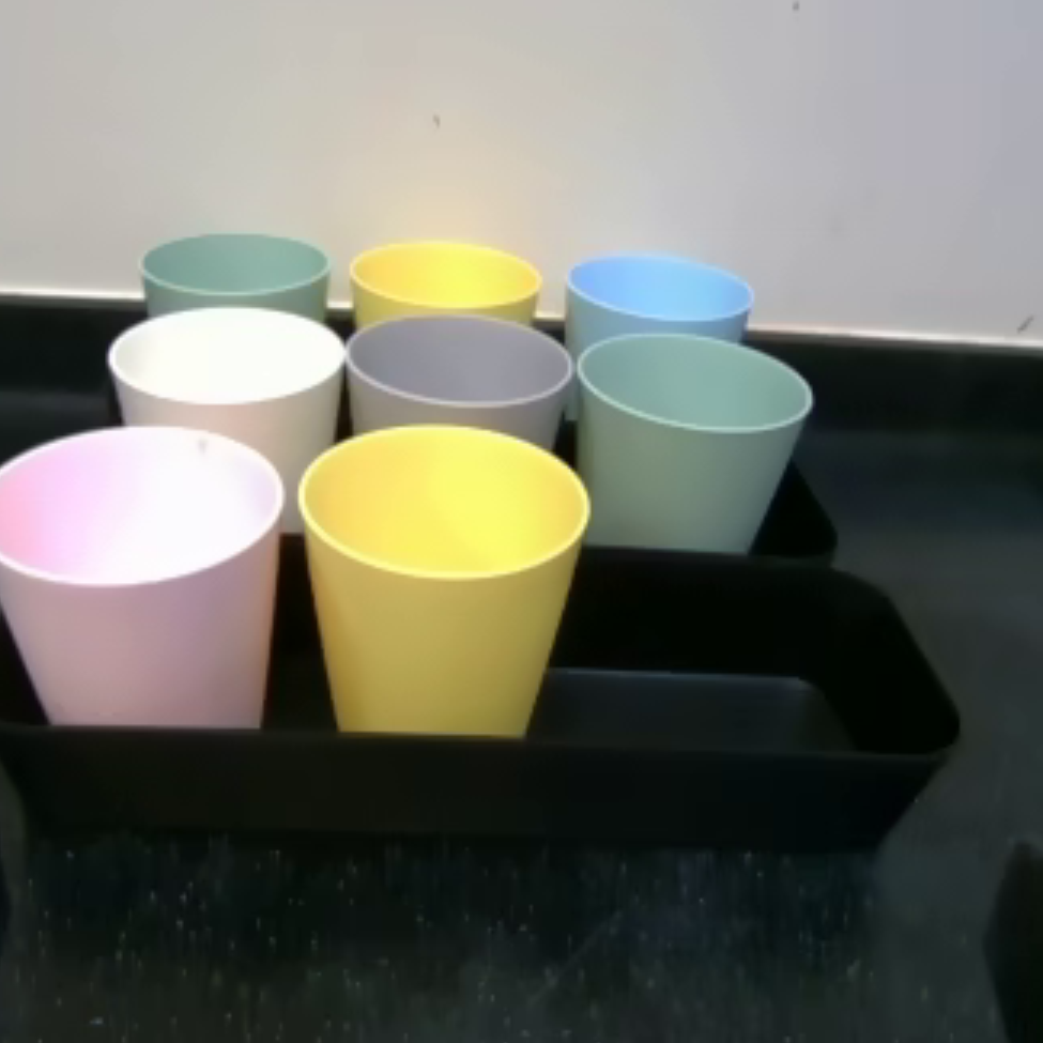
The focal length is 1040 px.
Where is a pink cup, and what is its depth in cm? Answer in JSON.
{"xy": [126, 515], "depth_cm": 29.4}
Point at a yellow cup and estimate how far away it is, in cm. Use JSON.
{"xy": [441, 505], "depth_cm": 32.0}
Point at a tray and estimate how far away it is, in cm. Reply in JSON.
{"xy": [746, 714], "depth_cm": 34.8}
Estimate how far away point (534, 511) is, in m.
0.306
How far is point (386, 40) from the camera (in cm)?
47.5
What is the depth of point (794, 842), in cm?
29.8
